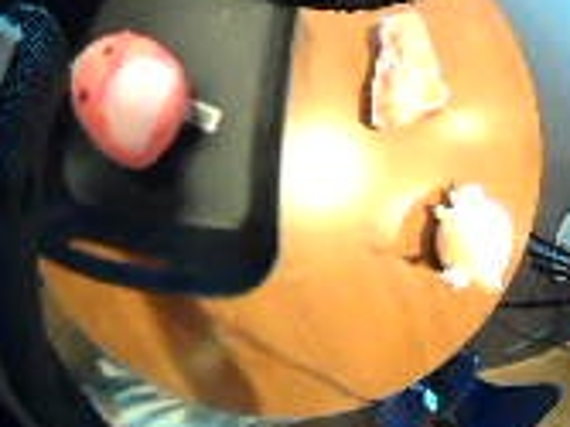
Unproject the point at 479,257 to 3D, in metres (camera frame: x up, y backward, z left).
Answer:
(-0.069, -0.261, -0.226)

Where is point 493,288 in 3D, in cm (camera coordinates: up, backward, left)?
(-11.3, -25.6, -24.3)

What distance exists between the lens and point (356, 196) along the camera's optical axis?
32.2cm

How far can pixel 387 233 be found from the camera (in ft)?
1.102

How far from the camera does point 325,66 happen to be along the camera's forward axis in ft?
0.934

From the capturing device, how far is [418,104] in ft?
0.802

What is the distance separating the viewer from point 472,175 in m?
0.326

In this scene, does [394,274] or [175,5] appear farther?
[394,274]

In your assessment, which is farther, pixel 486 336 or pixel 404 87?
pixel 486 336

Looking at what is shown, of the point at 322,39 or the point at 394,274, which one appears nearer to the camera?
the point at 322,39

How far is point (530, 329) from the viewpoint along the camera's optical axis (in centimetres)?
133.6

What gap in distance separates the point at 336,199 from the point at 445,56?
0.276 meters

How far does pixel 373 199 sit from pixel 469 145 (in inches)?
7.15

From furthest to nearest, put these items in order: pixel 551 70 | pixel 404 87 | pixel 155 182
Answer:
1. pixel 551 70
2. pixel 155 182
3. pixel 404 87

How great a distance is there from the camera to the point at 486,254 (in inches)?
10.18

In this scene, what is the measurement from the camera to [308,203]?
319 mm

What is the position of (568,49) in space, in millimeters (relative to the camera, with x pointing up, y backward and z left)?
(1047, -828, -2009)

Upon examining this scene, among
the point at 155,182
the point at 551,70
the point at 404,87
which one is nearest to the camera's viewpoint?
the point at 404,87

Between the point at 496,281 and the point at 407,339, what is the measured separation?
0.593 ft

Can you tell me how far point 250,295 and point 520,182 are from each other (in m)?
0.477

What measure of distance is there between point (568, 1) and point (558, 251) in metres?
1.991

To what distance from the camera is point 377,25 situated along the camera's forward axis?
27.0 cm

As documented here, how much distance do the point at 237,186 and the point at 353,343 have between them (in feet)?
0.907
